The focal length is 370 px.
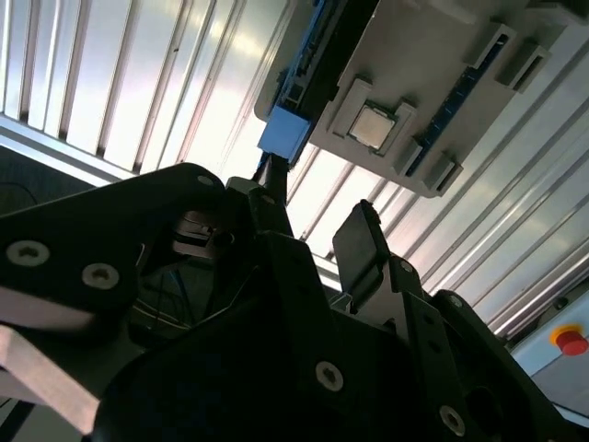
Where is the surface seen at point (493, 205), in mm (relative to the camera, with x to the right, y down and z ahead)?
(217, -14, 392)

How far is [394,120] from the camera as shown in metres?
0.332

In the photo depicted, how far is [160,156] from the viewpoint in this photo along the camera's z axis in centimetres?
38.3

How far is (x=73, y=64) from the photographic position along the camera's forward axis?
33.8 centimetres

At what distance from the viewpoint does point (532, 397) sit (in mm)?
90

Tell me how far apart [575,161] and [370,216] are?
334mm

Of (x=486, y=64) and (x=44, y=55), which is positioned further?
(x=44, y=55)

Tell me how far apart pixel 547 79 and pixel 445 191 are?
0.133 meters

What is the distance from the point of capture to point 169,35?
12.63 inches

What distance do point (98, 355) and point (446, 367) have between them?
73mm

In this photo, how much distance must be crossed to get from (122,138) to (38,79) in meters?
0.091

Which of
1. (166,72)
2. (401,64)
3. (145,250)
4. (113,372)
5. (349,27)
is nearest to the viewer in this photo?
(113,372)

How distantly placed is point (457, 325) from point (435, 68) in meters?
0.273

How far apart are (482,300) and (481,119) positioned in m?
0.243

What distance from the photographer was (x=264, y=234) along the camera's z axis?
98 millimetres

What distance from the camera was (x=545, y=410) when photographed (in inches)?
3.47

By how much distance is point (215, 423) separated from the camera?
0.191 ft

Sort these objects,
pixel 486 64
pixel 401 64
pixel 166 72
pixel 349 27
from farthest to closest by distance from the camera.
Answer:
pixel 166 72, pixel 401 64, pixel 486 64, pixel 349 27

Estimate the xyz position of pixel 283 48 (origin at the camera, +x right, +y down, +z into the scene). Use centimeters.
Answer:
(-0.8, -14.7, 31.5)

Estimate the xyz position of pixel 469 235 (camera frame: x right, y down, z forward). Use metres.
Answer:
(0.201, 0.019, 0.413)

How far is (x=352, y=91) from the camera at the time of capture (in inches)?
12.69

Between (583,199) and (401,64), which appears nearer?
(401,64)
